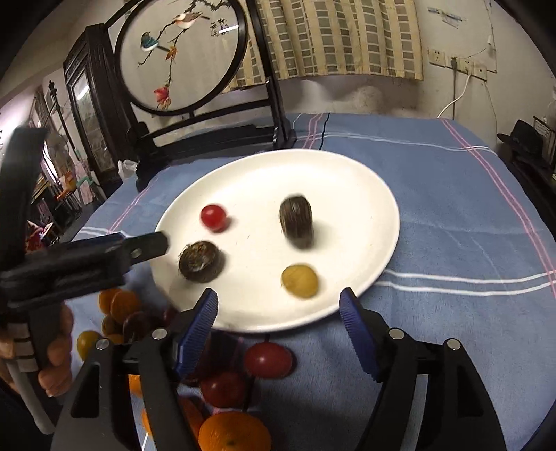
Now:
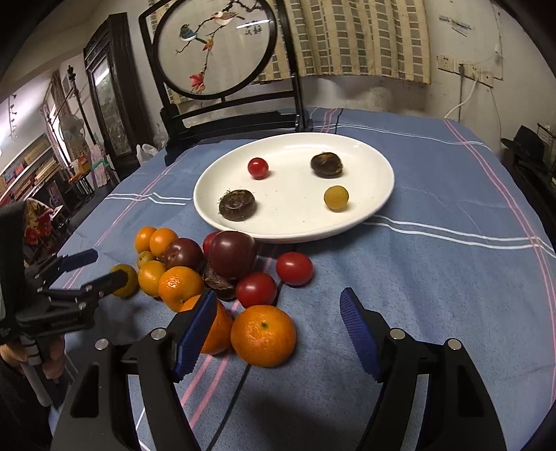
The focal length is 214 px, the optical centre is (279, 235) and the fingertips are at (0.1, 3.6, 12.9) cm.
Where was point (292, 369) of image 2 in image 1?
out of view
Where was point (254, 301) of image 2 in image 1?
[221, 404]
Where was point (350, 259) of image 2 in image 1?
[340, 336]
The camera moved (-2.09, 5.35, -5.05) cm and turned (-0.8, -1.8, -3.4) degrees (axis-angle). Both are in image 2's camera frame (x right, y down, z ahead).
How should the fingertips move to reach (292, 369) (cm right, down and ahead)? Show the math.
Same point in image 1: out of view, so can't triangulate
Estimated depth: about 12.8 cm
Right of the camera: about 0.9 cm
Down from the camera: about 9.4 cm
Offset = (right, down, depth) - fingertips = (0.9, 9.4, 12.8) - (0.1, 3.6, 12.9) = (0.8, 5.8, -0.1) cm
Between the fingers? no
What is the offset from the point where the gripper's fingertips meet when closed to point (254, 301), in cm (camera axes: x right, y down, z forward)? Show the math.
Same point in image 1: (221, 404)
Lens distortion: too large to triangulate
Estimated depth: about 15.4 cm
Right of the camera: about -1.8 cm
Down from the camera: about 4.9 cm
Offset = (right, down, depth) - fingertips = (-1.8, 4.9, 15.4) - (0.1, 3.6, 12.9) = (-1.9, 1.3, 2.5) cm
Between the fingers? no
